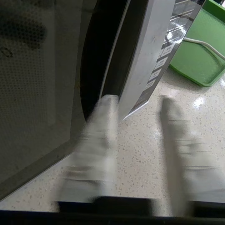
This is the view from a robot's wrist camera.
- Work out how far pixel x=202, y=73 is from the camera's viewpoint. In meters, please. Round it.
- about 0.46 m
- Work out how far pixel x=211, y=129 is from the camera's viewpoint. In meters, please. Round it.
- about 0.38 m
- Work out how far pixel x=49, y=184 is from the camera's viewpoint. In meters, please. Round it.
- about 0.24 m
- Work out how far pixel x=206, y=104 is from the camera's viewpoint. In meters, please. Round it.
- about 0.41 m
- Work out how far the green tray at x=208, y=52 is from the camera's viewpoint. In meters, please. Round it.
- about 0.51 m
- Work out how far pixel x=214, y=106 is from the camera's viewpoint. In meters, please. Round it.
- about 0.41 m
